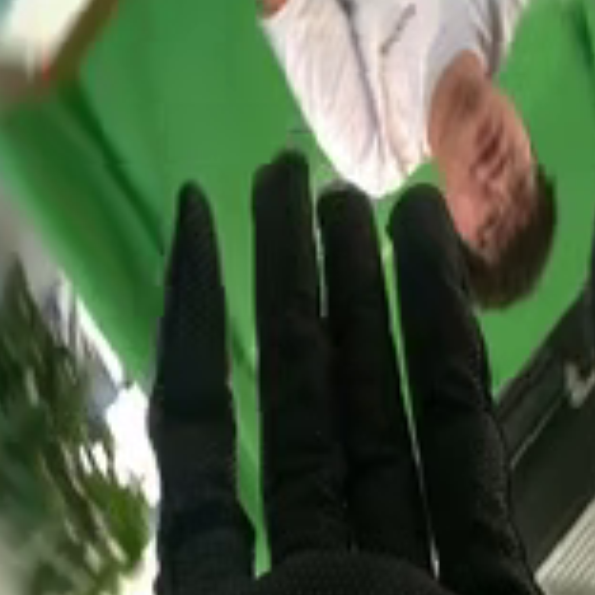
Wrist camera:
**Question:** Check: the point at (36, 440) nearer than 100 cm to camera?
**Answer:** nope

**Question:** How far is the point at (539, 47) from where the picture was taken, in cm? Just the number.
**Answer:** 124

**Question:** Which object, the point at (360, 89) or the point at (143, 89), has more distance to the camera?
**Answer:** point at (143, 89)

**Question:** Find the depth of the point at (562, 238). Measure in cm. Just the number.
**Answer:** 133

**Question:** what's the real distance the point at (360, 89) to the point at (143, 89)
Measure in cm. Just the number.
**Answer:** 86

